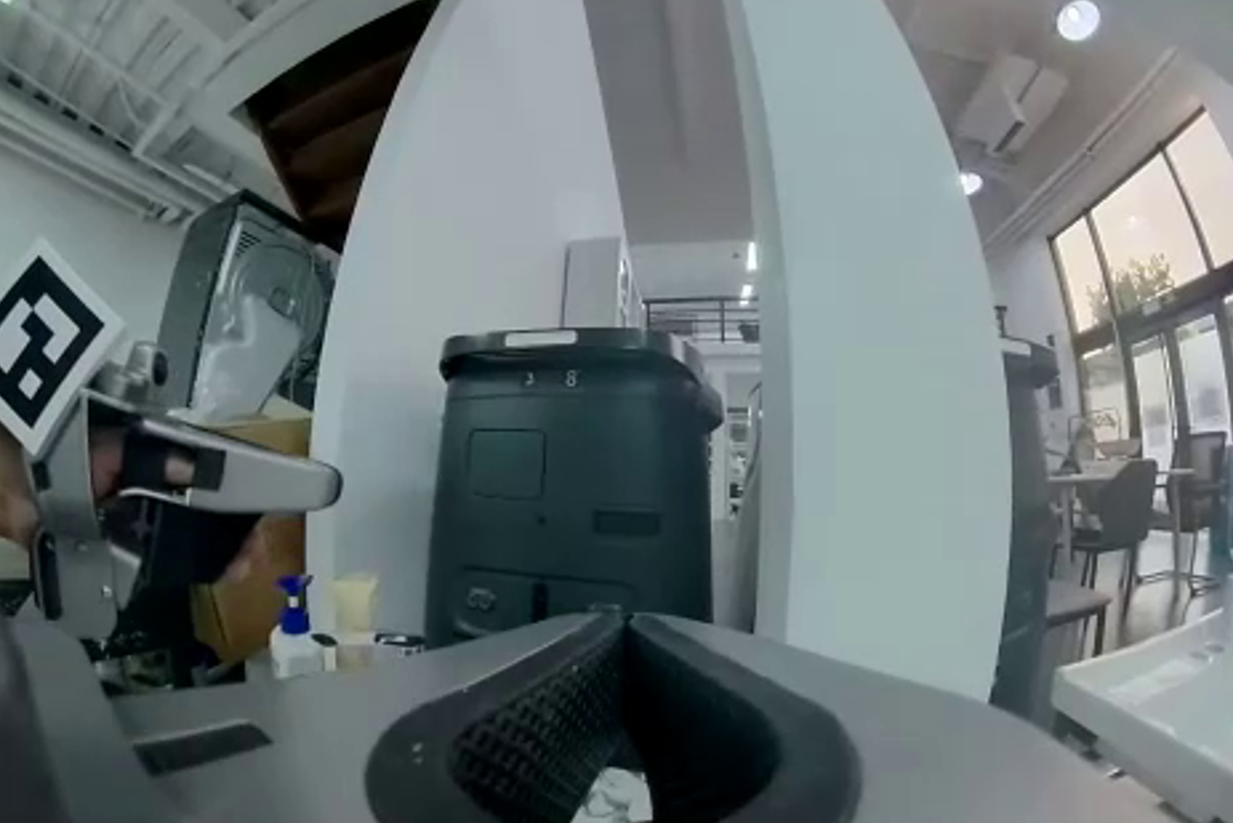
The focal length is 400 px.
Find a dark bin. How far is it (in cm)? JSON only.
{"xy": [568, 467], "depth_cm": 68.6}
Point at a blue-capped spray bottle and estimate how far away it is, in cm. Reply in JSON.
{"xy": [294, 635], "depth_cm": 30.8}
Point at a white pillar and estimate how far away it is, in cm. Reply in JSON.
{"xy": [840, 283], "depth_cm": 32.5}
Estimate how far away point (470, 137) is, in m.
1.050
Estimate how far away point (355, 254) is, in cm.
75.4
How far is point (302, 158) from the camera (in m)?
1.590
